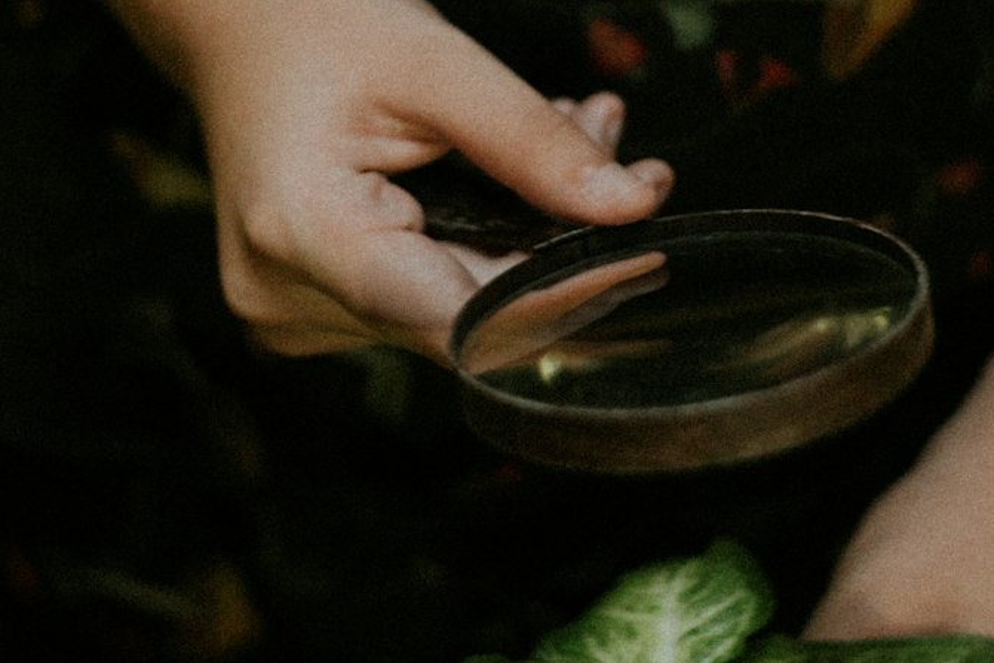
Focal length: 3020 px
The magnifying glass @ [690, 337] appears at a camera distance of 57.7 cm.
